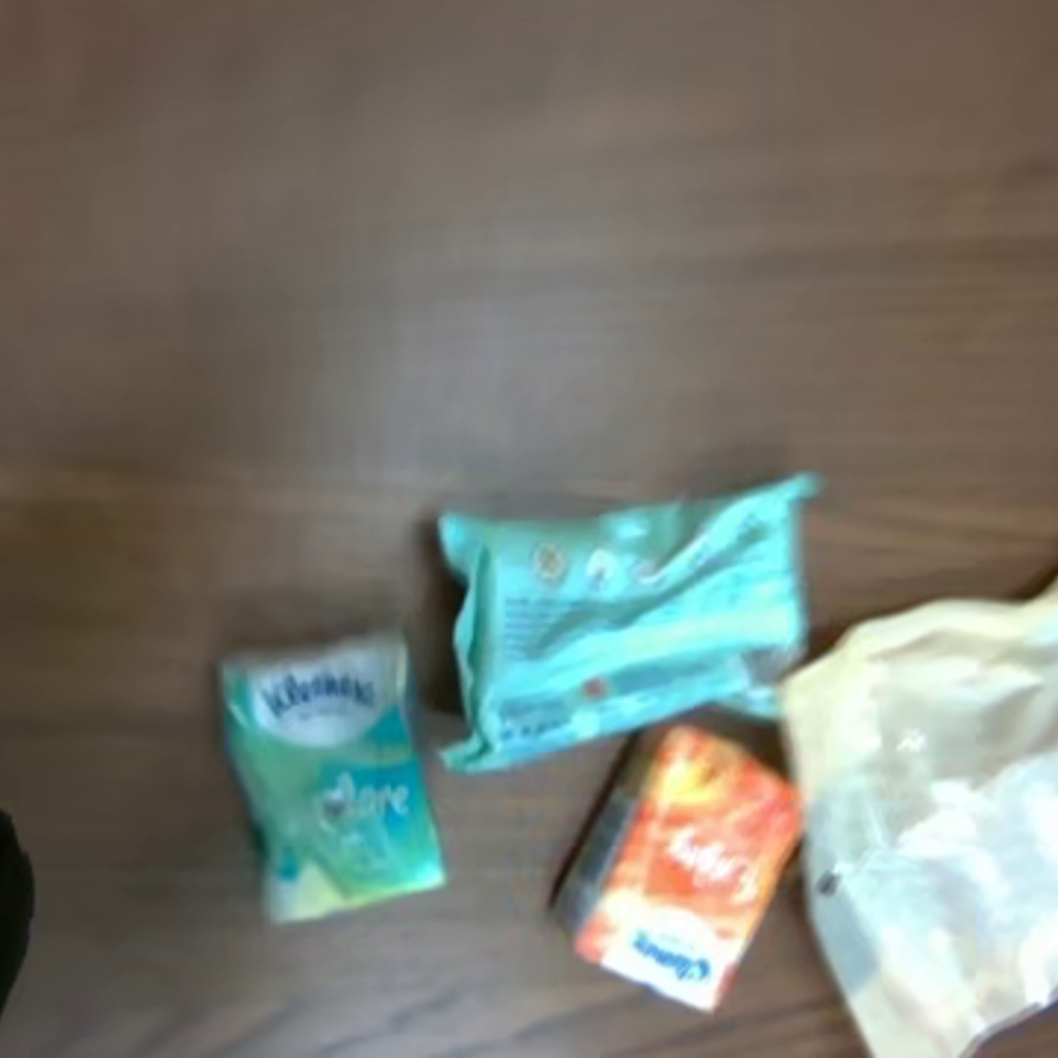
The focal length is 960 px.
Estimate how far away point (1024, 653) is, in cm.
32.2
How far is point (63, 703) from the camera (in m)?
0.272
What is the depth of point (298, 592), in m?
0.284
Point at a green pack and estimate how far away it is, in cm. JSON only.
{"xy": [318, 703], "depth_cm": 25.9}
